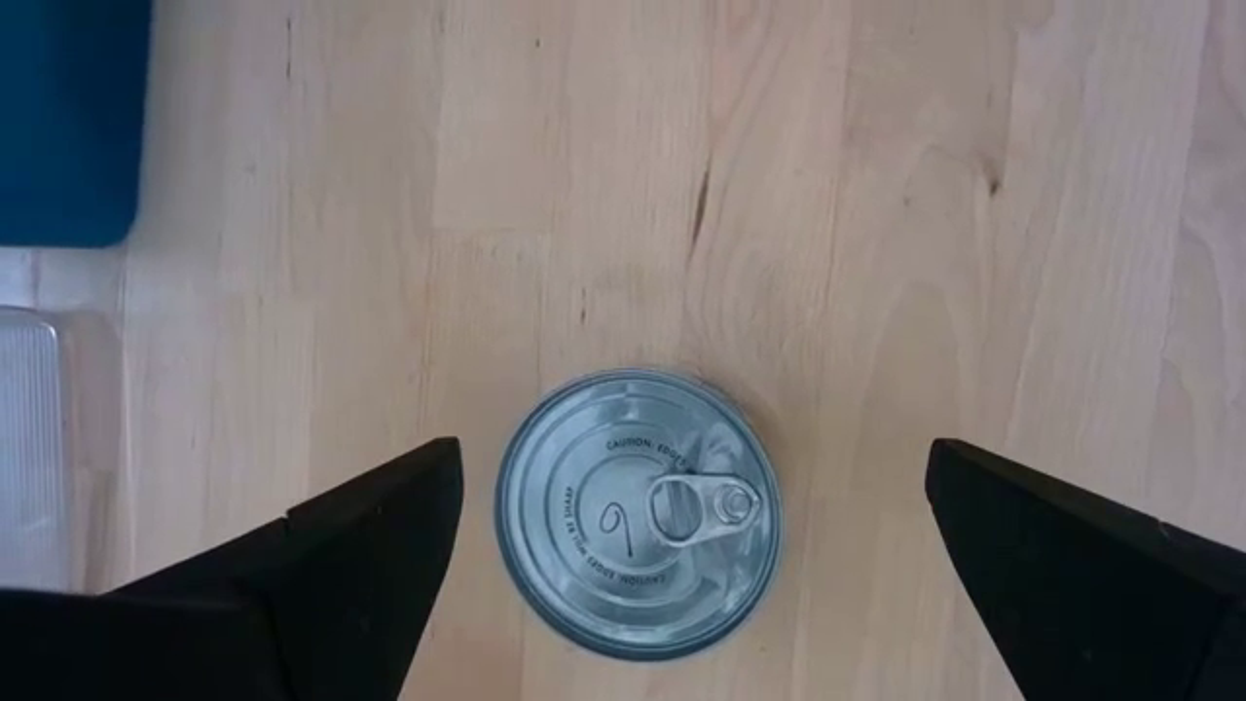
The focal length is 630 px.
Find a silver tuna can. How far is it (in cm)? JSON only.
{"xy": [637, 489], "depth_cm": 17.7}
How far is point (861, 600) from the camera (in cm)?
20.0
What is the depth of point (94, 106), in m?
0.232
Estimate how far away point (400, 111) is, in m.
0.237
